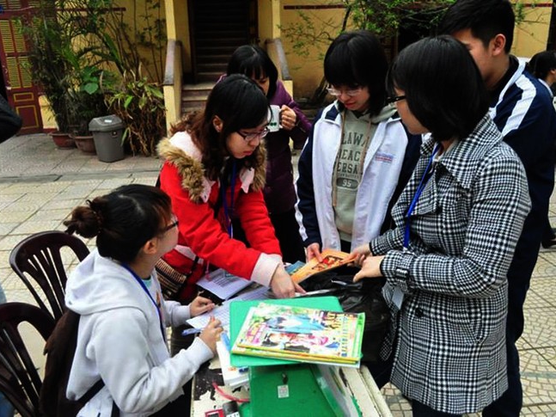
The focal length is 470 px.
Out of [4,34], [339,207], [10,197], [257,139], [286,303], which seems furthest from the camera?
[4,34]

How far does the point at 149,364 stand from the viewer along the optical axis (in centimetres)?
130

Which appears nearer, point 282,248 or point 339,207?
point 339,207

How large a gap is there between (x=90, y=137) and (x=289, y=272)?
22.5ft

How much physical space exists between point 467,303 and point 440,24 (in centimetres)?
94

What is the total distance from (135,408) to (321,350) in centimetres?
56

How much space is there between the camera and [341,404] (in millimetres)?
1126

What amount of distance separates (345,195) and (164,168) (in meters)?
0.75

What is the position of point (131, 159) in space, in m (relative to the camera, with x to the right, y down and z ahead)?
(-2.35, -0.78, 7.48)

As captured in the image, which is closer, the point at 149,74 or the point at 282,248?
the point at 282,248

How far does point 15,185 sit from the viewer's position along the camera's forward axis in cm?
626

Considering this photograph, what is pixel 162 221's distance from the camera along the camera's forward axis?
136 cm

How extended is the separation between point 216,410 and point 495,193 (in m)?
0.88

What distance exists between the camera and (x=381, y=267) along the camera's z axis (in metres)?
1.33

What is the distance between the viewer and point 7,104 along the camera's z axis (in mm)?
1974

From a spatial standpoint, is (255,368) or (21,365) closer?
(255,368)

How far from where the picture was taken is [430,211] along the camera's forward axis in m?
1.28

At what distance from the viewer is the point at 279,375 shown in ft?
3.44

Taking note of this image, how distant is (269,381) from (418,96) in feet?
2.55

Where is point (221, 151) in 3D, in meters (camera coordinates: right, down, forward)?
(-0.19, -0.19, 1.61)

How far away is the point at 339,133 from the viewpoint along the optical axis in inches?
75.4

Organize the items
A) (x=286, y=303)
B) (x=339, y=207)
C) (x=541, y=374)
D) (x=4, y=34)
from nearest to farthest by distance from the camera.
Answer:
(x=286, y=303) → (x=339, y=207) → (x=541, y=374) → (x=4, y=34)

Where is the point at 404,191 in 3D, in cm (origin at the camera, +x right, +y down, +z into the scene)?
(40, -5, 147)
